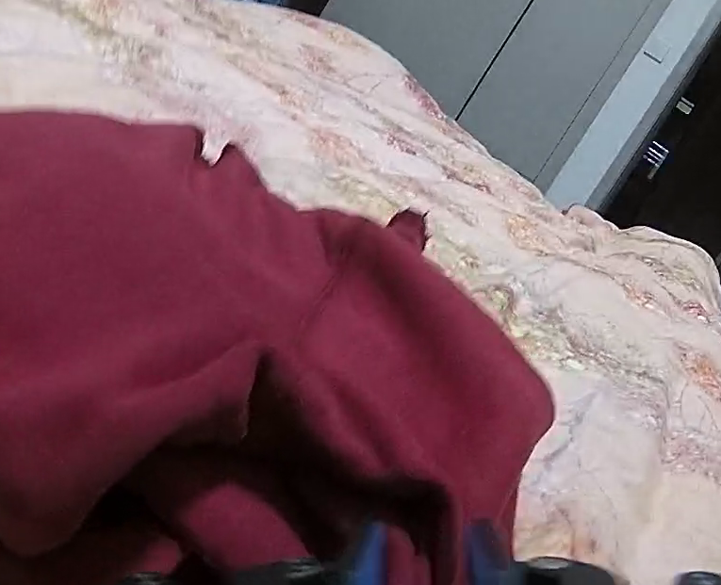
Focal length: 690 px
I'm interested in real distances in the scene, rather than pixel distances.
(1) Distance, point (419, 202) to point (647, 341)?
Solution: ~265 millimetres.
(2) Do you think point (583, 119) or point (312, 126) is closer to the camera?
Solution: Point (312, 126).
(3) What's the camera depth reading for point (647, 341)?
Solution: ~613 millimetres.
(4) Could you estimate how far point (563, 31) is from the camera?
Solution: ~2728 millimetres.
